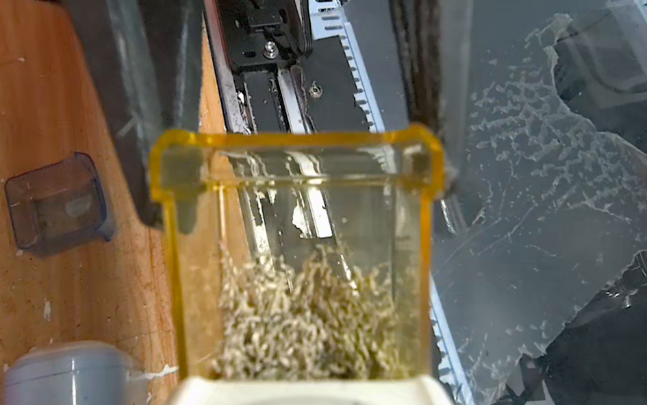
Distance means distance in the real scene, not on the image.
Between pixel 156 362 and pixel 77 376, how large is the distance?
9.0 cm

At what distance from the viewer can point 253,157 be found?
0.079m

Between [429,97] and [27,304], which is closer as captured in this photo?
[429,97]

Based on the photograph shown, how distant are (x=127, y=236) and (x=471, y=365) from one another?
0.262m

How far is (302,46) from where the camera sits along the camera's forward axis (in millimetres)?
406

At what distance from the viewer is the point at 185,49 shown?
0.361ft

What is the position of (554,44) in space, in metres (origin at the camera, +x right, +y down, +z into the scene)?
(0.228, -0.145, 0.472)

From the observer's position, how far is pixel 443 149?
79mm

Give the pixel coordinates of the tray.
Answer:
[296, 249]

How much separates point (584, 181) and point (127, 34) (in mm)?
427

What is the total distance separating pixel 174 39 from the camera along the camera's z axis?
10.9 cm

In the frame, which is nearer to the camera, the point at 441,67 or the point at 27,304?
the point at 441,67

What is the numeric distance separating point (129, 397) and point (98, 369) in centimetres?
2.9

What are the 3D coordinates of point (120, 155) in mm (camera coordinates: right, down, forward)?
(-36, -8, 80)

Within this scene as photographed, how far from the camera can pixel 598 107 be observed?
0.452m

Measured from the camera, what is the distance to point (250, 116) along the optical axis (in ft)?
1.257

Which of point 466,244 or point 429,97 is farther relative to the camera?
point 466,244

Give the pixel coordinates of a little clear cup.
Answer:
(58, 206)

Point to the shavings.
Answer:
[300, 320]

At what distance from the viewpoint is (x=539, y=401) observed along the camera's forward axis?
0.333 meters
